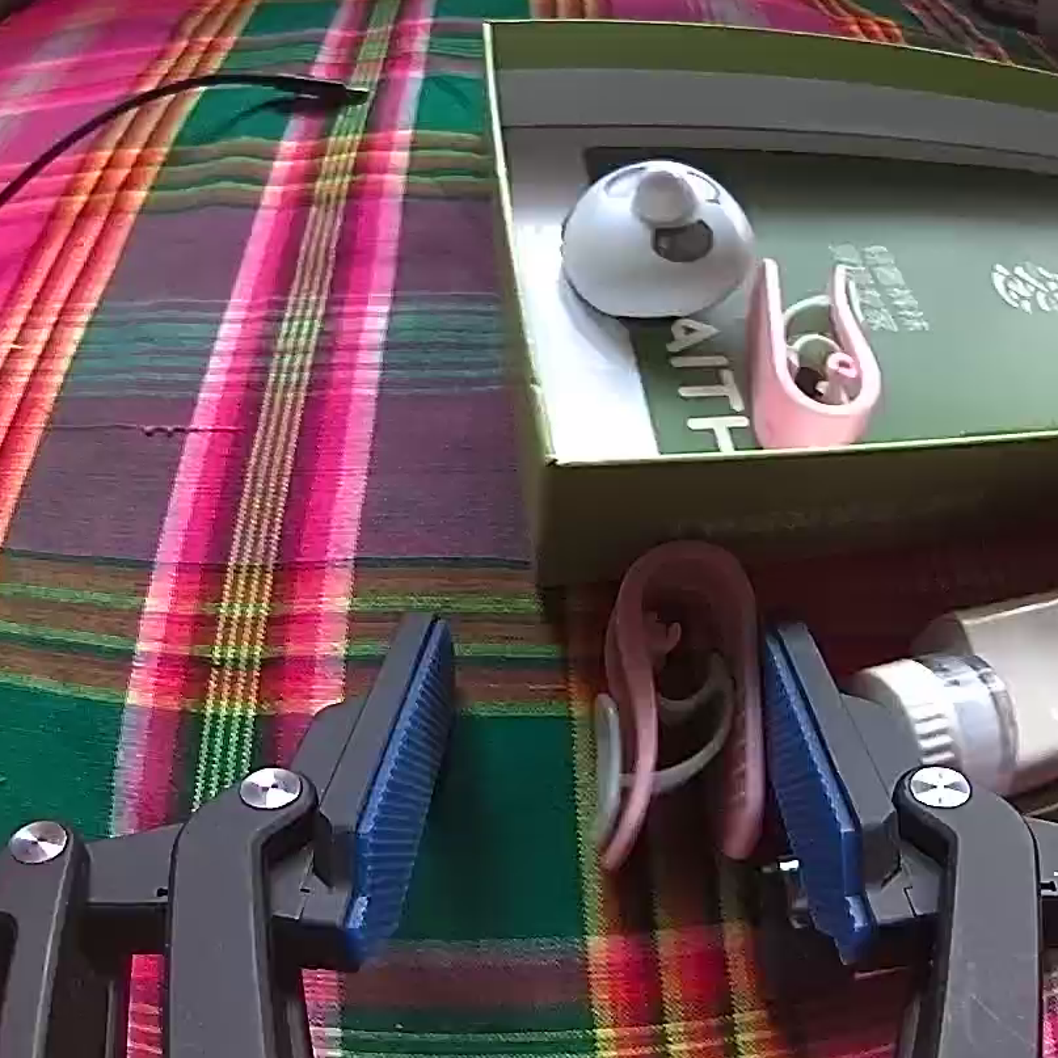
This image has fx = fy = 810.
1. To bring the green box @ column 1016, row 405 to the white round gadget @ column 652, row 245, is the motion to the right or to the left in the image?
Left.
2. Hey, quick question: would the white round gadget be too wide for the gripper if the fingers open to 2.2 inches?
No.
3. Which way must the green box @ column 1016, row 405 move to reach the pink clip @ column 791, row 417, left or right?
Left.
